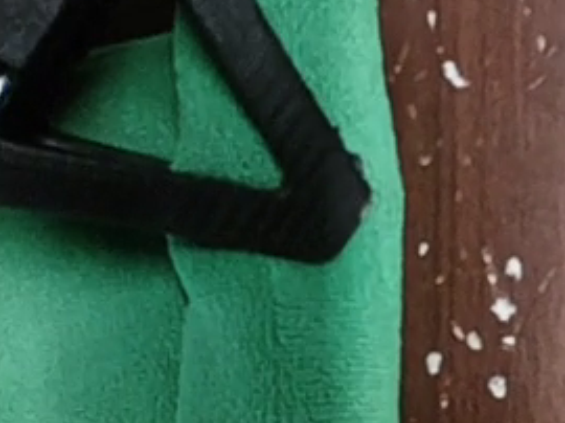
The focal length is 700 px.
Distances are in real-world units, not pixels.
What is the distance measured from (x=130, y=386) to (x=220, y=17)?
0.078 m

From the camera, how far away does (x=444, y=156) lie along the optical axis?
0.443ft

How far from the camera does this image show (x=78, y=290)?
5.76 inches

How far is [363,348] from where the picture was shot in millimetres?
125

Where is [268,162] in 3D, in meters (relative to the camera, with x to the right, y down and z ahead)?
(-0.002, -0.008, 0.118)

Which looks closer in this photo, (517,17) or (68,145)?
(68,145)

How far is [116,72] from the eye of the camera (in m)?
0.147

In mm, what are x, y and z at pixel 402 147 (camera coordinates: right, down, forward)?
(24, -13, 138)

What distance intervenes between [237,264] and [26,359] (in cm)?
5.7

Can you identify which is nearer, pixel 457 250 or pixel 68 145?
pixel 68 145

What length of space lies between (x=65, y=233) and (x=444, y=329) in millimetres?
82

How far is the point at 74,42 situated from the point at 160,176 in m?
0.028

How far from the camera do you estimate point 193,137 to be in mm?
124

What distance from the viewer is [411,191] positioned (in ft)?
0.448

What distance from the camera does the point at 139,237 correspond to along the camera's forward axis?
14.3 centimetres

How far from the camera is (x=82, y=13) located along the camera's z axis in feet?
0.346

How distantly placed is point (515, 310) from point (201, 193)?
6.3 centimetres

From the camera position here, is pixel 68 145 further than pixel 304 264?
No

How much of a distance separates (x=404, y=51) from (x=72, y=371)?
0.318 feet

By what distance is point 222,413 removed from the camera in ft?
0.418

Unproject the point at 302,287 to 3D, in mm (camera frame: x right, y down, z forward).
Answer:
(4, 14, 128)
